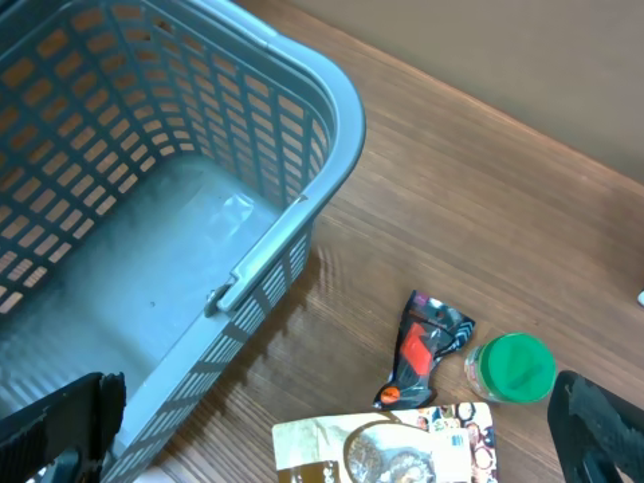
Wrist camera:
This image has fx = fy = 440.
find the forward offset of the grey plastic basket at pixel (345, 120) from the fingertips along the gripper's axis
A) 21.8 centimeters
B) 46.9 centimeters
A)
